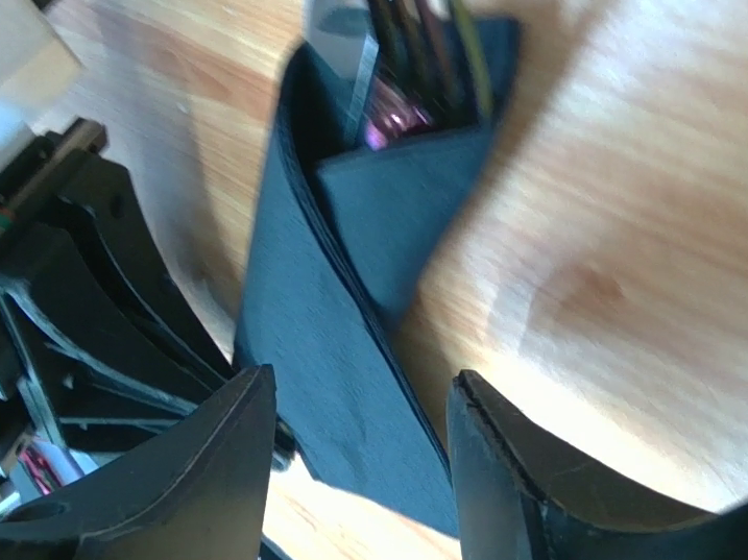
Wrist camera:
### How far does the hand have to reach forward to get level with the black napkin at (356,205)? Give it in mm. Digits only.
36

